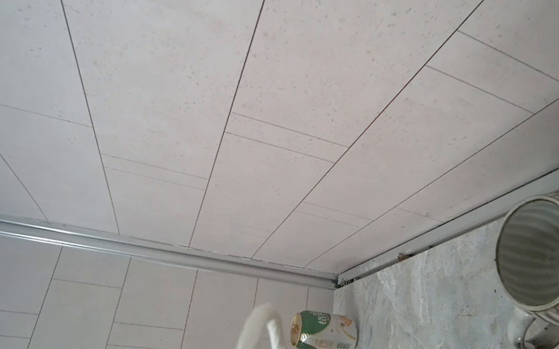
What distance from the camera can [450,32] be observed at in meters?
0.255

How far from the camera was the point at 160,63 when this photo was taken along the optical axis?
335 mm

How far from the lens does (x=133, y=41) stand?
31.7cm

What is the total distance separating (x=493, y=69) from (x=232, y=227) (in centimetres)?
50.7

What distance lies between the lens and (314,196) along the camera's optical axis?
0.528 meters

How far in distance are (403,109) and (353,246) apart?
40.5 centimetres

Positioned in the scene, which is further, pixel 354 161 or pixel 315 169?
pixel 315 169

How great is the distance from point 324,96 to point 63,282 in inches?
26.16

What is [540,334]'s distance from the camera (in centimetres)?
29.4

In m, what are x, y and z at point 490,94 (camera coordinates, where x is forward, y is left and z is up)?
(0.299, -0.184, 0.064)

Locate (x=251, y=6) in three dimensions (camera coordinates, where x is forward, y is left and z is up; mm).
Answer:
(269, 18, 110)

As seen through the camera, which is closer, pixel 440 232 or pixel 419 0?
pixel 419 0

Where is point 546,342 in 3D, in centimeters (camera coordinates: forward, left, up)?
(28.6, -23.1, -13.6)

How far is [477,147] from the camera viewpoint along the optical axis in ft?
1.204

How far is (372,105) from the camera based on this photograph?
1.113 feet

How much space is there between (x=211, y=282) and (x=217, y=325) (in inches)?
3.28

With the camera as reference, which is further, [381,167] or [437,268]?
[437,268]

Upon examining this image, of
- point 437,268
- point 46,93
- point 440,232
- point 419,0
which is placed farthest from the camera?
point 440,232

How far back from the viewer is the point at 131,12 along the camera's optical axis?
0.957 feet

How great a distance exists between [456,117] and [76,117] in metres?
0.390

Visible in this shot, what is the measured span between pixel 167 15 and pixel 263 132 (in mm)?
150

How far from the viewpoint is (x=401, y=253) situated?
0.617 metres

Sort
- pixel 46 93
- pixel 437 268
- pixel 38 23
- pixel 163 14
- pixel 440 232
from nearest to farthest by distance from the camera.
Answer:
pixel 163 14 → pixel 38 23 → pixel 46 93 → pixel 437 268 → pixel 440 232
